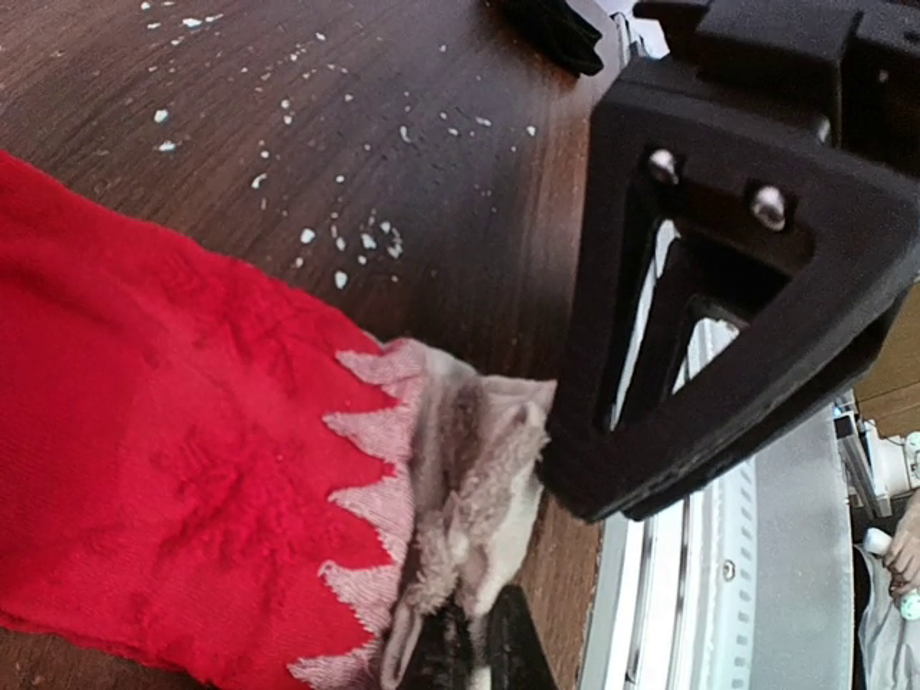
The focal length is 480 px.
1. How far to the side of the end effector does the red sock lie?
Left 40 millimetres.
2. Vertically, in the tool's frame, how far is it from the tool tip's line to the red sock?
Up 42 millimetres.
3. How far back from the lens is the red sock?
Around 62 millimetres.
